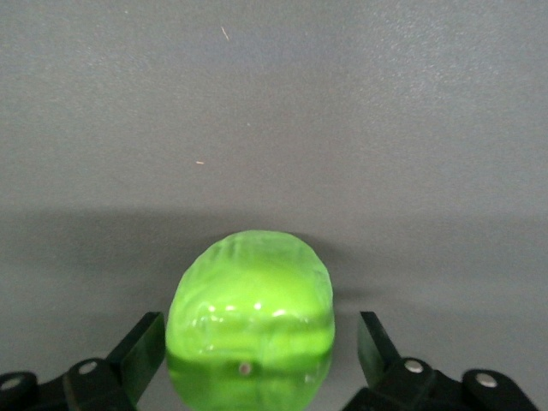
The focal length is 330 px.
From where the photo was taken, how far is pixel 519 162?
170mm

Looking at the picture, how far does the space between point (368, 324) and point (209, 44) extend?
0.147 m

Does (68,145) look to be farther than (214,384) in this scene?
Yes

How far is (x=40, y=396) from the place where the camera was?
0.100 metres

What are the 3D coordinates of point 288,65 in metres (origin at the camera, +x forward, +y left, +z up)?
(0.162, -0.006, 0.069)

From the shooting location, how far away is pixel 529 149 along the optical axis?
16.9cm

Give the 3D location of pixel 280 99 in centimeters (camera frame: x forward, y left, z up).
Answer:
(16.5, -0.2, 5.3)

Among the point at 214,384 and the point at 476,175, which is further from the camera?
the point at 476,175

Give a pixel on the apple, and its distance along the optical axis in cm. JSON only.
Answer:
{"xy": [251, 312], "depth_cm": 11.4}

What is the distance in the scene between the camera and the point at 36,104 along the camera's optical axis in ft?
0.538

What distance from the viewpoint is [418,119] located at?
16.6 cm

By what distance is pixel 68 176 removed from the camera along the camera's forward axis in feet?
0.556

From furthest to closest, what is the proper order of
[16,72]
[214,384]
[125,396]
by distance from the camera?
[16,72]
[214,384]
[125,396]

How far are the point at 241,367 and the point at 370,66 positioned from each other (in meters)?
0.146

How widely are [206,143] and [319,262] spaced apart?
0.266ft

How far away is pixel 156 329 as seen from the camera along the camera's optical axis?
0.142 m

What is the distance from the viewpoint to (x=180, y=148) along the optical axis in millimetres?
168

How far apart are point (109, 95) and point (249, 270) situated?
11.5cm
